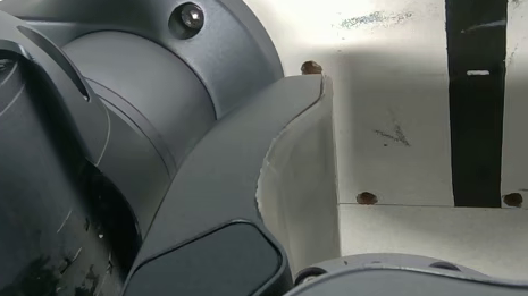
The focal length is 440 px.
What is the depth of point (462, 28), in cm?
15.4
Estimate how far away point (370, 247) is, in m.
0.23
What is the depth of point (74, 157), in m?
0.11
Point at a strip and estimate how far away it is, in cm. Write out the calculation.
Pixel: (475, 19)
Edges: (445, 28), (506, 28)
Apparent size = 506 − 445 = 61 px
True size ≈ 2.0 cm
Depth = focal length × true size / apparent size = 440 × 2.0 / 61 = 14.4 cm
